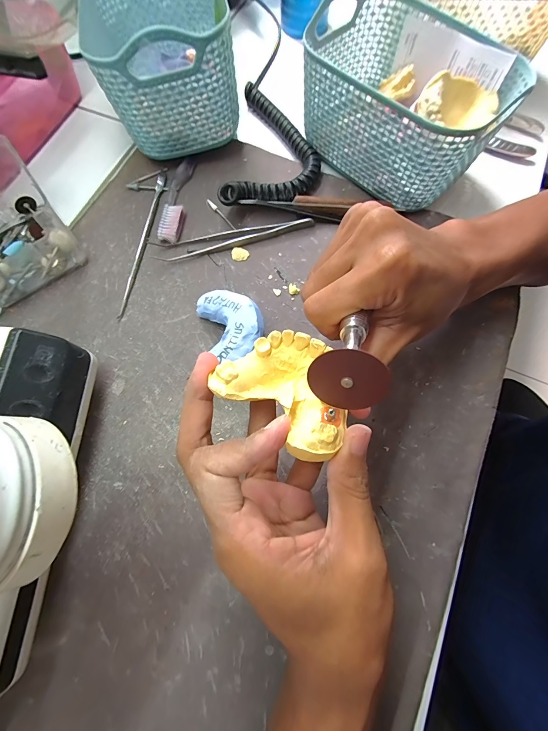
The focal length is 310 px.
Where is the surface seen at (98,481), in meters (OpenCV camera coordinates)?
(-0.125, 0.083, 0.221)

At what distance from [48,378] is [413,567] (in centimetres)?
26.3

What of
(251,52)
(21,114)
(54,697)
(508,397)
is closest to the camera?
(54,697)

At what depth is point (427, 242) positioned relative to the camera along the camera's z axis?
0.17 metres

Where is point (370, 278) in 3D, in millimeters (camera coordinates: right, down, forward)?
(47, -42, 149)

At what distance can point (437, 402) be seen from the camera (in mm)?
239

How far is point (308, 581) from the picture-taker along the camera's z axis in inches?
5.12

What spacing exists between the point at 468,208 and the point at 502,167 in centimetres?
7.8

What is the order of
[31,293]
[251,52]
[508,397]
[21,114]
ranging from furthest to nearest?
[508,397]
[251,52]
[21,114]
[31,293]

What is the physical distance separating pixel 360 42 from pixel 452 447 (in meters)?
0.38

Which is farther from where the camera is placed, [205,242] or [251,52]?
[251,52]

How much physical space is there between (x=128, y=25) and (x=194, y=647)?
54.3 centimetres

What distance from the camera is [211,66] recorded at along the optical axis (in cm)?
23.8

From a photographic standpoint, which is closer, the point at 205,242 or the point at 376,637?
the point at 376,637

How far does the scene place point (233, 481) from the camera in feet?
0.44

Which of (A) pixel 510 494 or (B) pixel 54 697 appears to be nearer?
(B) pixel 54 697

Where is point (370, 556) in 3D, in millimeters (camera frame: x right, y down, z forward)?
(41, 80, 130)

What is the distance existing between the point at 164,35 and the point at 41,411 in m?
0.26

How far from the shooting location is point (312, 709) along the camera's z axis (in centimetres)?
13.3

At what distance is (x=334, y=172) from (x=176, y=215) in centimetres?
16.5

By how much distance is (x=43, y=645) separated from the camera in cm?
19.2

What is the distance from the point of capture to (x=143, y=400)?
0.24 m

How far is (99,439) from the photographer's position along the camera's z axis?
230 millimetres
